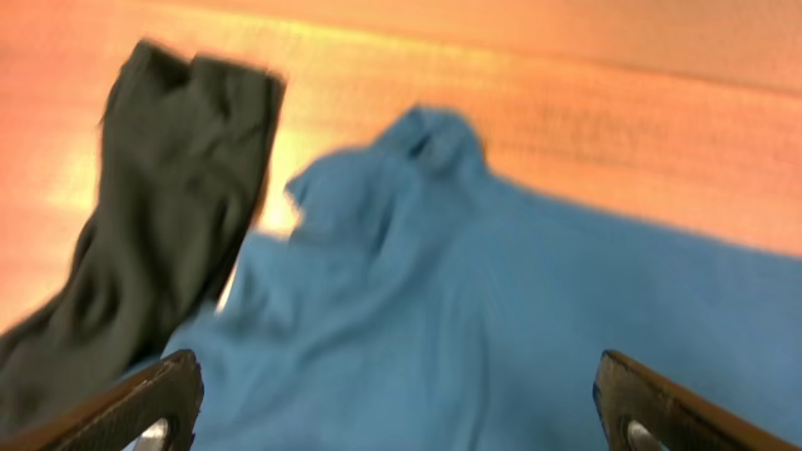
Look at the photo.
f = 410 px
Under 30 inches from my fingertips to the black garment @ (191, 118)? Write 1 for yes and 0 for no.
1
